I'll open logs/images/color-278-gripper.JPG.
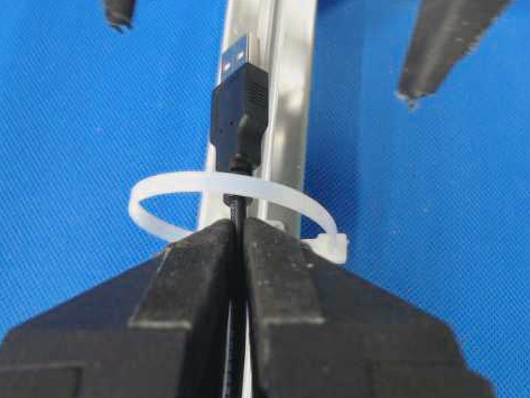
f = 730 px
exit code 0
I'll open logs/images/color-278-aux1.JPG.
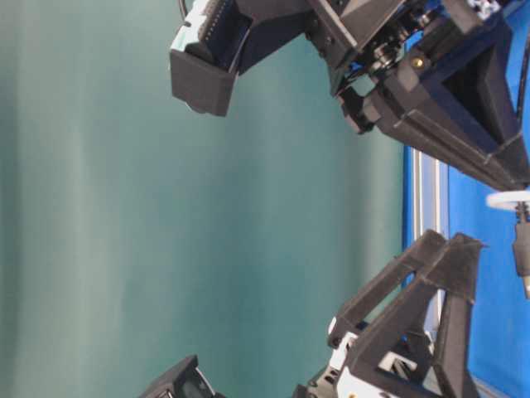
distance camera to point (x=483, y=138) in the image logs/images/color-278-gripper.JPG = 26 centimeters.
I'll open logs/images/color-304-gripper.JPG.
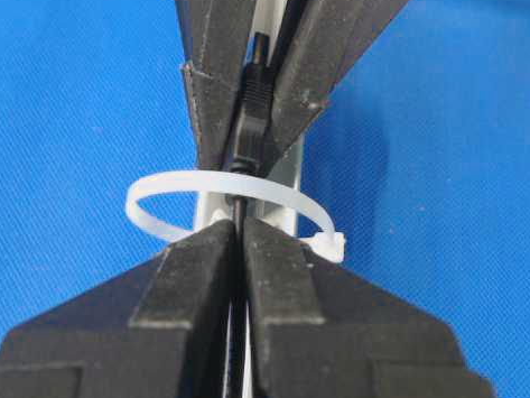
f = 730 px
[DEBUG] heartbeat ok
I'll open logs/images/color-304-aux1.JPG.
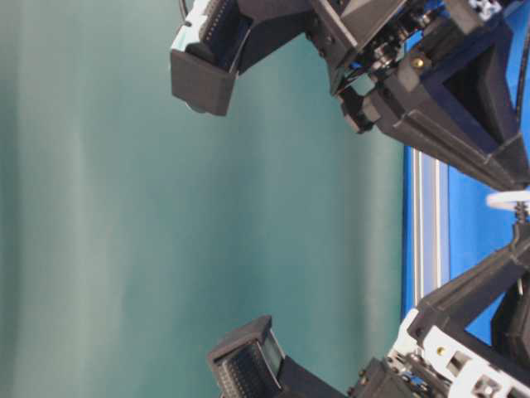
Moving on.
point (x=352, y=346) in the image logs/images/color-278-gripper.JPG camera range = 8 centimeters.
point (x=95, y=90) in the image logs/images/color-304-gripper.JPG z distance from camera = 25 centimeters.
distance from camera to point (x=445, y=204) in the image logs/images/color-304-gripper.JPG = 25 centimeters.
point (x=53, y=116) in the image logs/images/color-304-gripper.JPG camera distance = 24 centimeters.
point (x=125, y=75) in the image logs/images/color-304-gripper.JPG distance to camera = 25 centimeters.
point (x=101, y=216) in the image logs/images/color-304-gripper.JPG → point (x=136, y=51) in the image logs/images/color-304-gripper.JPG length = 6 centimeters.
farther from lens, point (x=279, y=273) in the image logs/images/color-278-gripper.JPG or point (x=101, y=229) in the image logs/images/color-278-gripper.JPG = Point (x=101, y=229) in the image logs/images/color-278-gripper.JPG.
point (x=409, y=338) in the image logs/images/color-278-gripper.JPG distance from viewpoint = 8 centimeters.
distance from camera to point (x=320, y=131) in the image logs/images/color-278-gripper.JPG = 25 centimeters.
